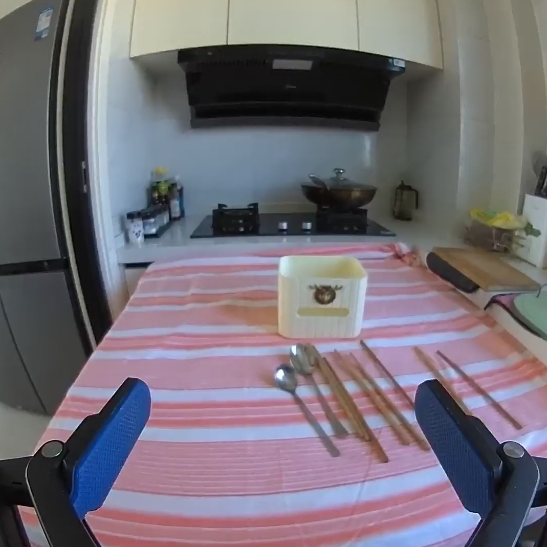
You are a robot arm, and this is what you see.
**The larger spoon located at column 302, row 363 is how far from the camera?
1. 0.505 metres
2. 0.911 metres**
1

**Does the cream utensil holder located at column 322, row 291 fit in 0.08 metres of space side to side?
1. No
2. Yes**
1

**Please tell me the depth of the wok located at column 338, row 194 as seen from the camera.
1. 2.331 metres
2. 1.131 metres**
2

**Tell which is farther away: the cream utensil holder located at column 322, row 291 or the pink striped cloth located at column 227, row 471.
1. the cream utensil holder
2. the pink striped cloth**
1

